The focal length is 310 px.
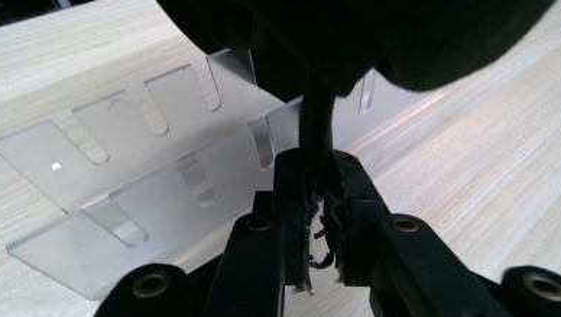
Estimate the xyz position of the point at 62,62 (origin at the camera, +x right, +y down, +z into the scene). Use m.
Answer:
(-0.216, -0.095, 0.315)

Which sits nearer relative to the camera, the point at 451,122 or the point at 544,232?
the point at 544,232

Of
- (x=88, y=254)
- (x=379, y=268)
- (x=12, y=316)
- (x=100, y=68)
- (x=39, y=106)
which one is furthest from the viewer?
(x=100, y=68)

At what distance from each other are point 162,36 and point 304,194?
322 mm

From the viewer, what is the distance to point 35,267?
0.127 m

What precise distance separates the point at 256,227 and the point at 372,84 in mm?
150

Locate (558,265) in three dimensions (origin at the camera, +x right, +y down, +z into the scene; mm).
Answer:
(157, 60, 171)

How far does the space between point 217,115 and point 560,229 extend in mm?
228

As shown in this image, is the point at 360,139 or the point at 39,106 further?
the point at 39,106

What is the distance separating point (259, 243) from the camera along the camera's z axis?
0.066 m

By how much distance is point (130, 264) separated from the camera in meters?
0.162

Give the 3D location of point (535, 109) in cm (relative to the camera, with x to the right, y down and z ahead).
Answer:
(21.0, -4.0, 25.1)

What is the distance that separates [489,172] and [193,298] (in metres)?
0.224

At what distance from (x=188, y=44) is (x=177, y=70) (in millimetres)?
168

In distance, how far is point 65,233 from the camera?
0.408ft

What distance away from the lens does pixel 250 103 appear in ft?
0.752

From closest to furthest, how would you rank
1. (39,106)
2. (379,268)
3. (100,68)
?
(379,268) → (39,106) → (100,68)

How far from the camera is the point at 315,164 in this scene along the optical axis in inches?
3.83

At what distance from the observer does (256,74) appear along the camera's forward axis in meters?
0.213

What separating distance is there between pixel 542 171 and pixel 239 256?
0.797 ft

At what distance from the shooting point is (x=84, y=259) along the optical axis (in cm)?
13.9

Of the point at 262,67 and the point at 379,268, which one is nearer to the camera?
the point at 379,268

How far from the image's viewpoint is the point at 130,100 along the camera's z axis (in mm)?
175
